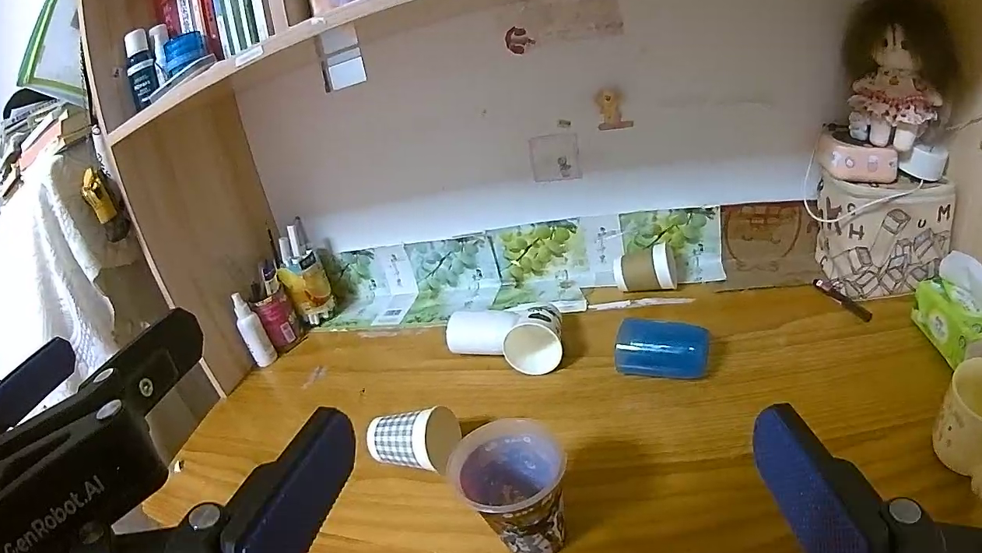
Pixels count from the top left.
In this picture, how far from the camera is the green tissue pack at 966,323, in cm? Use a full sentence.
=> The distance from the camera to the green tissue pack at 966,323 is 39.5 centimeters.
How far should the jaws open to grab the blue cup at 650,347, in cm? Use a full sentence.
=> The breadth of the blue cup at 650,347 is about 6.2 centimeters.
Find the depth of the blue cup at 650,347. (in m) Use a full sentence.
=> From where the picture was taken, the blue cup at 650,347 is about 0.522 meters away.
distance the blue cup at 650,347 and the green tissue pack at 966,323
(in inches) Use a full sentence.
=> The green tissue pack at 966,323 lies at a distance from the blue cup at 650,347 of about 15.1 inches.
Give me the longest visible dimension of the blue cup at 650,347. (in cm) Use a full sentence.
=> The true length of the blue cup at 650,347, not its pixel size, is 10.5 centimeters.
